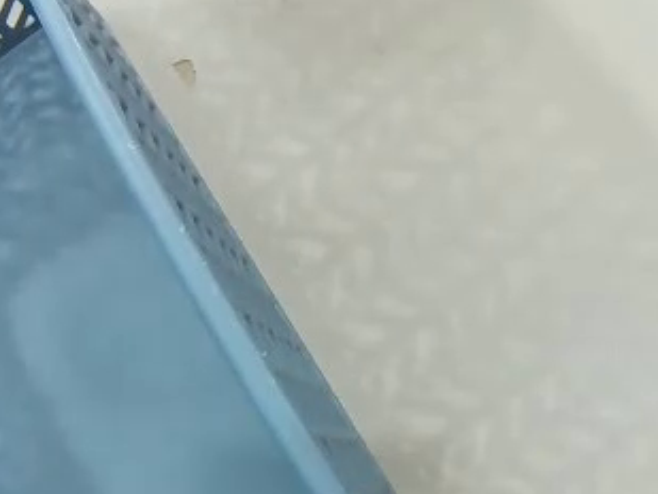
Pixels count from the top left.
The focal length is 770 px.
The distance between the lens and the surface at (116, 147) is 14.4 cm.
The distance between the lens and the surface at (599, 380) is 23.7 cm.
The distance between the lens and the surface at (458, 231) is 25.6 cm.
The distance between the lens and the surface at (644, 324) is 23.8 cm.
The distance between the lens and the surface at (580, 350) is 24.0 cm.
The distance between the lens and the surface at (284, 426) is 12.6 cm.
